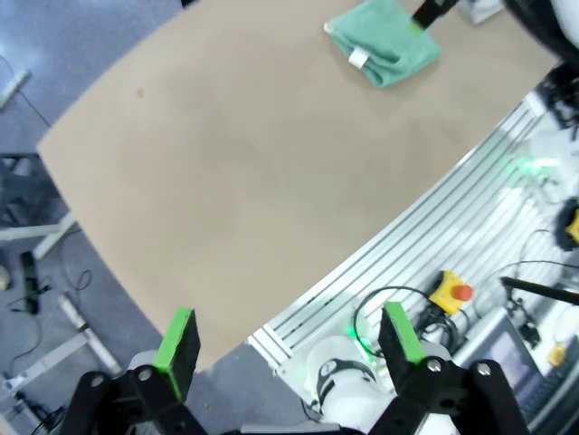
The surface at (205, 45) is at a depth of 56.3 cm.
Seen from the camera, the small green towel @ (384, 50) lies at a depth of 56.8 cm.
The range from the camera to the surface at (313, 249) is 58.5 cm.
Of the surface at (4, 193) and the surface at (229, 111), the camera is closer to the surface at (229, 111).
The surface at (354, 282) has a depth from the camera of 73.2 cm.
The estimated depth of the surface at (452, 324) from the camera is 72.0 cm.
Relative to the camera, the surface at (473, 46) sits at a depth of 58.2 cm.
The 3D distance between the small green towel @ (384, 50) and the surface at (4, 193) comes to 150.1 cm.
